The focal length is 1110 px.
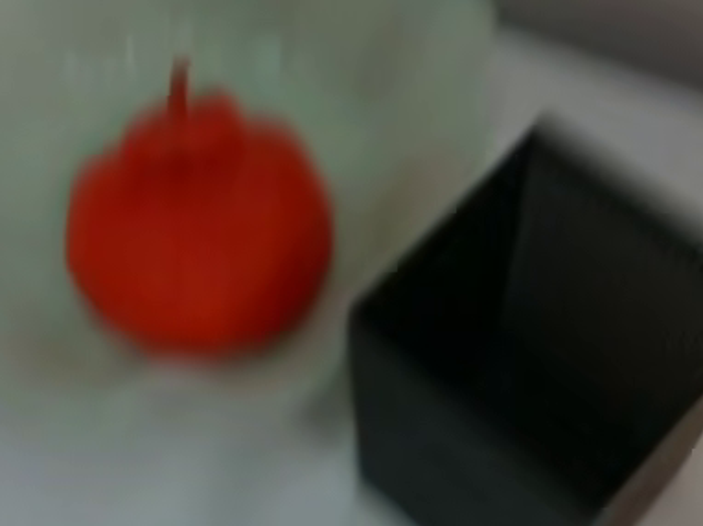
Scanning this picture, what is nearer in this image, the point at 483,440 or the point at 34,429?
the point at 483,440

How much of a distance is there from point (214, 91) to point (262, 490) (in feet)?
0.52

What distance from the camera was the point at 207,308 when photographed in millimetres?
336

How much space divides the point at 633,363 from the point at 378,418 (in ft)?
0.25

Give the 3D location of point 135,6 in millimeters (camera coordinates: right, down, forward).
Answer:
(-82, -97, 423)

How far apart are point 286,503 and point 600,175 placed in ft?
0.47

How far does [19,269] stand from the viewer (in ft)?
1.25

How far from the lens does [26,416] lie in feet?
1.20

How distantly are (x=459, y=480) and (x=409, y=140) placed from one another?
14.5 centimetres

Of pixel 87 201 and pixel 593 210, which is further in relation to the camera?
pixel 87 201

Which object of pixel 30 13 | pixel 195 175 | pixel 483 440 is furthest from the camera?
pixel 30 13

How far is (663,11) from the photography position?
0.41m

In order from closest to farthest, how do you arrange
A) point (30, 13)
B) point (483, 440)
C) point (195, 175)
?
point (483, 440)
point (195, 175)
point (30, 13)

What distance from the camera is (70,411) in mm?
365

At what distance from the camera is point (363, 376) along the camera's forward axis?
0.28 meters

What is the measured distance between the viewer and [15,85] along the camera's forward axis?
406 mm

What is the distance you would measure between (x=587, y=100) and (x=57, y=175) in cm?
19.6

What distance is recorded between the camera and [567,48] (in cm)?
43.9

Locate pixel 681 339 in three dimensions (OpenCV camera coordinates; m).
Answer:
(0.085, 0.020, 0.293)

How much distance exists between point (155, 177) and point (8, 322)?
7.2 centimetres

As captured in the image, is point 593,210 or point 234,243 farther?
point 234,243

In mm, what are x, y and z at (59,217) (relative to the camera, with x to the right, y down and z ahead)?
(-105, -16, 396)

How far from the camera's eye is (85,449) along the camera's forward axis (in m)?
0.36
